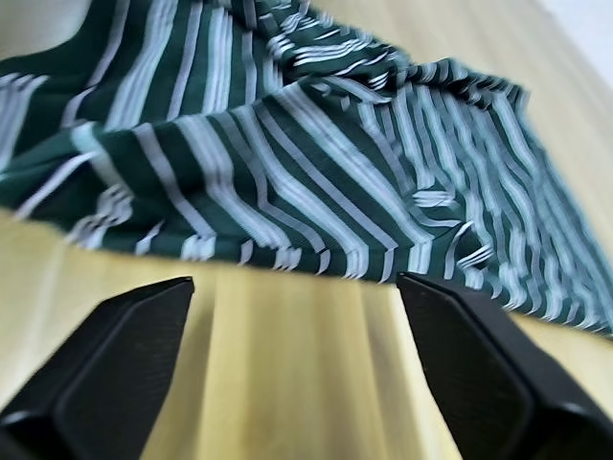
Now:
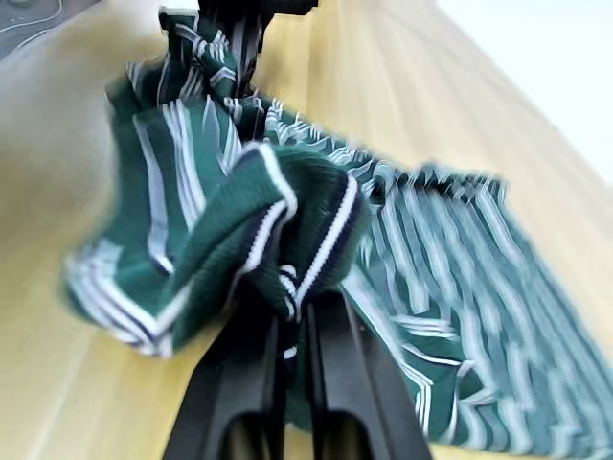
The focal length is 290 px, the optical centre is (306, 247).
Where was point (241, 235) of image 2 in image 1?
moved
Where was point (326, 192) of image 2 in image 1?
moved
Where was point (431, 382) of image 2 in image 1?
[428, 238]
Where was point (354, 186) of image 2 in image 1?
moved
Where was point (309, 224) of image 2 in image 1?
moved
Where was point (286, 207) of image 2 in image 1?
moved
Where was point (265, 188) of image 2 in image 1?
moved
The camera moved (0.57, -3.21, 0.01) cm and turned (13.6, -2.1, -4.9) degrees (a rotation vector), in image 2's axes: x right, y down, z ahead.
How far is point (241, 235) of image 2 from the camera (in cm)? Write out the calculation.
In image 1: it moved, so can't triangulate
Estimated depth ≈ 6.7 cm
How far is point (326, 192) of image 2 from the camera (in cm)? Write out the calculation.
In image 1: it moved, so can't triangulate
Estimated depth ≈ 7.3 cm
